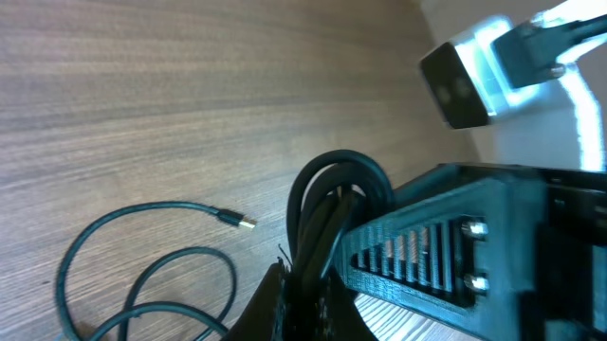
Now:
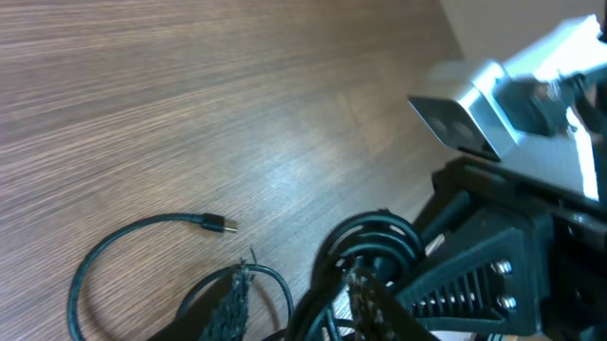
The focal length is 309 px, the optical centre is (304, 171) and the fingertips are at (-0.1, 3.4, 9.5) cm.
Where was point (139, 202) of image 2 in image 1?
[146, 186]
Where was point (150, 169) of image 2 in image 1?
[159, 163]
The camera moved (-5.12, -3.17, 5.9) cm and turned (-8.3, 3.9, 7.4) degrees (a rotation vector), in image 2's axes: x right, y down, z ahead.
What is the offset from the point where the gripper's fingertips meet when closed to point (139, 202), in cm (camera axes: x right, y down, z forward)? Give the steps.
Match in image 1: (146, 186)
Lens distortion: small
With the camera's turn undone = (146, 186) rotated by (8.3, -3.9, -7.4) degrees = (119, 163)
Parallax in y = 163 − 202 = -39 px
Pixels from centre = 163 − 171 = -8 px
Depth = (focal length × move down − pixels from centre × move ahead) / parallax = (309 × (-3.17) − (-8) × 5.9) / (-39) = (-979.53 − (-47.2)) / (-39) = -932.33 / (-39) = 23.9 cm
Right of the camera = (x − centre x) × depth / focal length = (139 − 304) × 23.9 / 309 = -12.8 cm
Down from the camera = (y − centre y) × depth / focal length = (202 − 171) × 23.9 / 309 = 2.4 cm
From the fingertips = (right, down, depth) − fingertips = (-12.8, 2.4, 23.9) − (-0.1, 3.4, 9.5) = (-12.7, -1.0, 14.4) cm
Is that point where the fingertips would close? no
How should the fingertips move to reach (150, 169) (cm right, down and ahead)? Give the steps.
Match in image 1: (159, 163)
Lens distortion: small
With the camera's turn undone = (159, 163) rotated by (8.3, -3.9, -7.4) degrees = (128, 138)
Parallax in y = 138 − 169 = -31 px
Pixels from centre = 138 − 171 = -33 px
Depth = (focal length × move down − pixels from centre × move ahead) / parallax = (309 × (-3.17) − (-33) × 5.9) / (-31) = (-979.53 − (-194.7)) / (-31) = -784.83 / (-31) = 25.3 cm
Right of the camera = (x − centre x) × depth / focal length = (150 − 304) × 25.3 / 309 = -12.6 cm
Down from the camera = (y − centre y) × depth / focal length = (169 − 171) × 25.3 / 309 = -0.2 cm
From the fingertips = (right, down, depth) − fingertips = (-12.6, -0.2, 25.3) − (-0.1, 3.4, 9.5) = (-12.5, -3.6, 15.8) cm
Is that point where the fingertips would close? no
